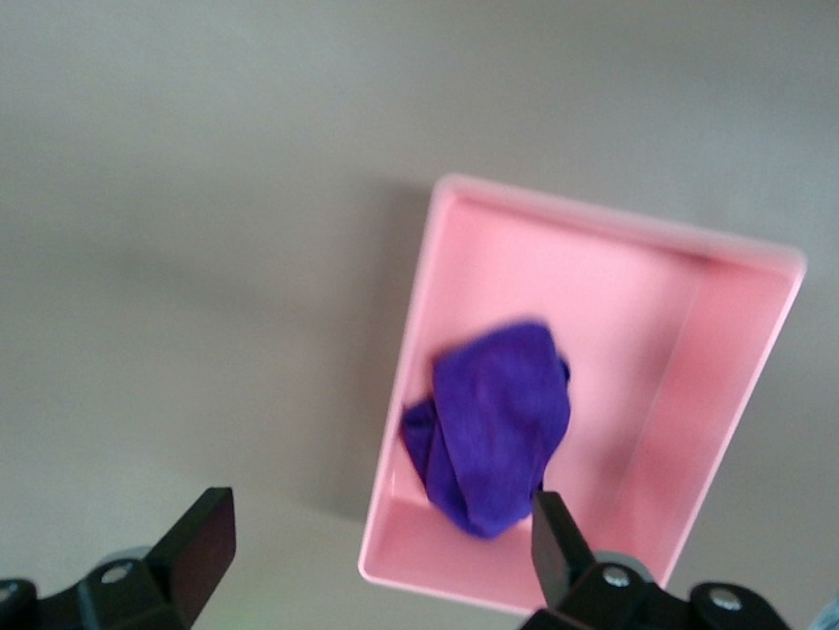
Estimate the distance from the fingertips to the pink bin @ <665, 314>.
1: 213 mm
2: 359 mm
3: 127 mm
2: 359 mm
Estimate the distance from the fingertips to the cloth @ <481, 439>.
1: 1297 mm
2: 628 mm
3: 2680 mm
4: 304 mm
4: 304 mm
